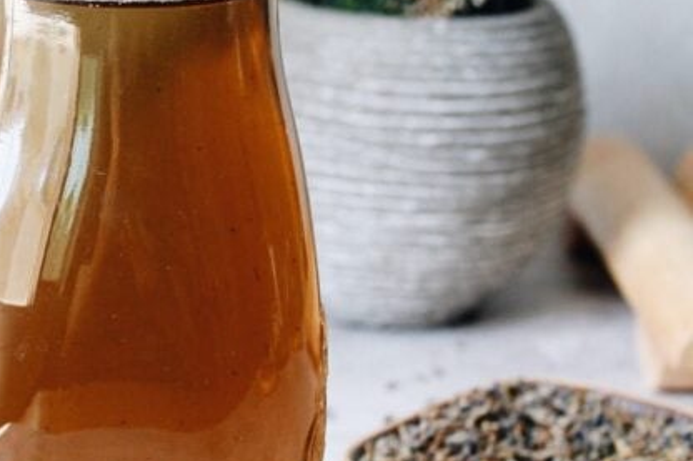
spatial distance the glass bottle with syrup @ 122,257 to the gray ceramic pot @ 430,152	28 centimetres
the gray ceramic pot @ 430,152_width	9 centimetres
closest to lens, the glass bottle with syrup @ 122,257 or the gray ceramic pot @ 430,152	The glass bottle with syrup
